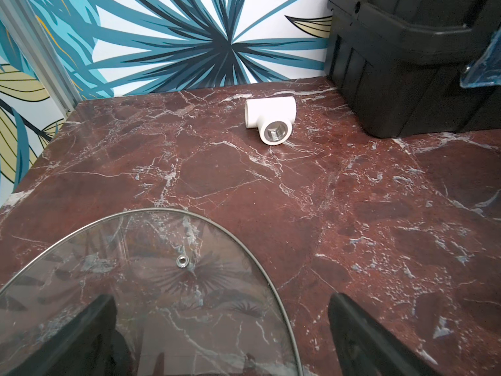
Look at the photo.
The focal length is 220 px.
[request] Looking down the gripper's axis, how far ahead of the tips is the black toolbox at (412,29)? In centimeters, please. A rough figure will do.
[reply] 16 cm
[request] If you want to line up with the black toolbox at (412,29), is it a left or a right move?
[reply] right
